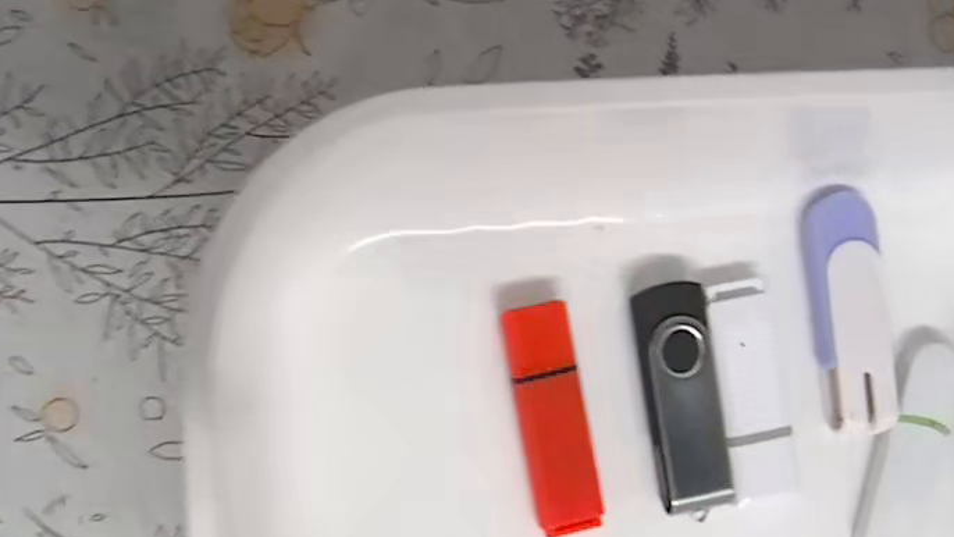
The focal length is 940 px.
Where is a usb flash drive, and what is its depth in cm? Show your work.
Pixel: (534, 327)
Edge pixels: (531, 306), (574, 532)
Apparent size = sqrt((574 - 531)**2 + (532 - 306)**2) = 230 px
True size ~ 5.5 cm
Distance from the camera = focal length * true size / apparent size = 940 * 5.5 / 230 = 22.5 cm
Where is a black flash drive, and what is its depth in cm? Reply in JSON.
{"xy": [673, 340], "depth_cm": 24.1}
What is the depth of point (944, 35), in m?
0.25
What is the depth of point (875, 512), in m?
0.25
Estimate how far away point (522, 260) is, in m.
0.24
